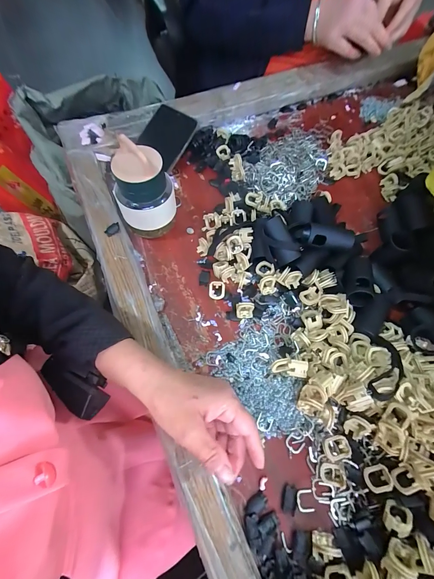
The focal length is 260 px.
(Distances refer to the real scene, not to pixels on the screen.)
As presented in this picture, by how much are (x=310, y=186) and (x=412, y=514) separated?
0.428 metres

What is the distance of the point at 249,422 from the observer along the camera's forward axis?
0.231 metres

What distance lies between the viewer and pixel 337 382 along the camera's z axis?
0.931ft

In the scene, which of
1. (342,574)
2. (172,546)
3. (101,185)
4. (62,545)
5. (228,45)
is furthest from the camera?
(228,45)

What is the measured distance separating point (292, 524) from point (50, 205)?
104.1 cm

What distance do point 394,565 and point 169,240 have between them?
1.403ft

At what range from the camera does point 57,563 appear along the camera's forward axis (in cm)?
16.4

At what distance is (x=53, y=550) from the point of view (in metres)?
0.161

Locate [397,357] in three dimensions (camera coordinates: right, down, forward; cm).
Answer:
(19.6, 7.4, 28.7)

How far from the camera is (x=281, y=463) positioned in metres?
0.287

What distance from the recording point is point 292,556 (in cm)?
25.6

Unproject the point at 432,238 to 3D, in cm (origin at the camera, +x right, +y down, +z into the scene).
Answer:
(27.8, -6.5, 34.1)

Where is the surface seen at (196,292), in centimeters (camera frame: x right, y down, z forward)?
(-2.9, 0.4, 37.1)

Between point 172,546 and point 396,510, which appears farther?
point 172,546

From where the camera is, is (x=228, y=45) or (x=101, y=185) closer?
(x=101, y=185)

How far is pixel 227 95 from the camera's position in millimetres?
480

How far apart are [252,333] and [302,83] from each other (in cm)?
47.8

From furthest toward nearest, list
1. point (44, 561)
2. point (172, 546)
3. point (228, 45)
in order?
point (228, 45) → point (172, 546) → point (44, 561)

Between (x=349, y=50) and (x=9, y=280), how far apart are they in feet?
2.066

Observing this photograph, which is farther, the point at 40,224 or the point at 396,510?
the point at 40,224

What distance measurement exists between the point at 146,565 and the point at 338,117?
2.531 ft

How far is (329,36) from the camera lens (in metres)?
0.439

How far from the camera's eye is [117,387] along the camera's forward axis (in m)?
0.359
